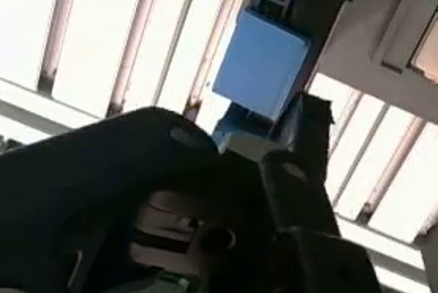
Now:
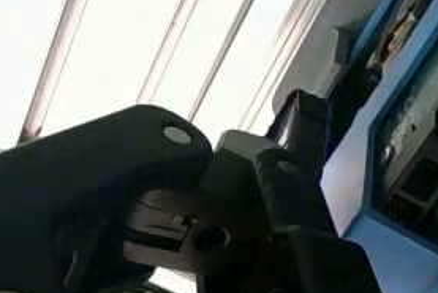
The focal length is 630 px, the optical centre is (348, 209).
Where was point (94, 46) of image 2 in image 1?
out of view
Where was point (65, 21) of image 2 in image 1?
out of view
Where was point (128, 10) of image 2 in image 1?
out of view
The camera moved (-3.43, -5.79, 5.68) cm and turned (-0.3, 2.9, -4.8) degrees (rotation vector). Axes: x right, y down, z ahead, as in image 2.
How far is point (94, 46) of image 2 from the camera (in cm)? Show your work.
Same point in image 1: out of view, so can't triangulate
Estimated depth ≈ 26.1 cm
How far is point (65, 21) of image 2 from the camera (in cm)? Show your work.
Same point in image 1: out of view, so can't triangulate
Estimated depth ≈ 25.5 cm
